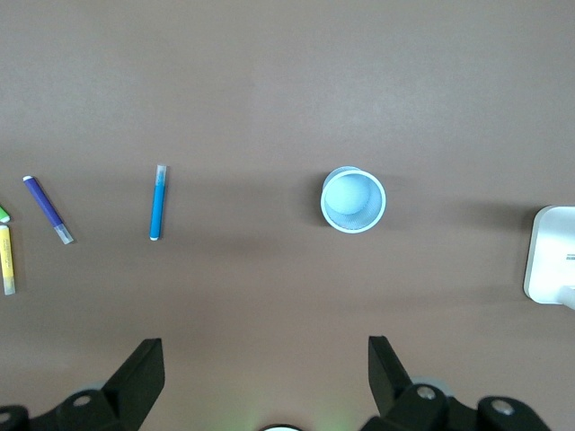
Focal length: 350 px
distance from camera to the point at (x=124, y=39)? Report lengths in centimeters.
Answer:
54.3 cm
Give me the depth of the point at (x=518, y=107). Report lengths in centimeters.
Answer:
53.3 cm
Find out if the point at (x=437, y=77) is farther than 100 cm from the camera
(Y/N)
Answer:
N
What depth would a depth sensor at the camera report for the point at (x=188, y=120)? Report lengths in centimeters.
Answer:
56.6 cm
Range to the point at (x=425, y=42)? Report lengths in centimeters.
Answer:
52.1 cm
Of the two, the point at (x=560, y=72) and the point at (x=313, y=358), which is closest to the camera?
Answer:
The point at (x=560, y=72)
Determine the distance from the point at (x=518, y=107) to the point at (x=124, y=39). Report lengths in centimeters.
Answer:
62.5 cm
Between the point at (x=425, y=42) and the point at (x=560, y=72), how far is it? Report lengths in centimeters.
Answer:
20.7 cm
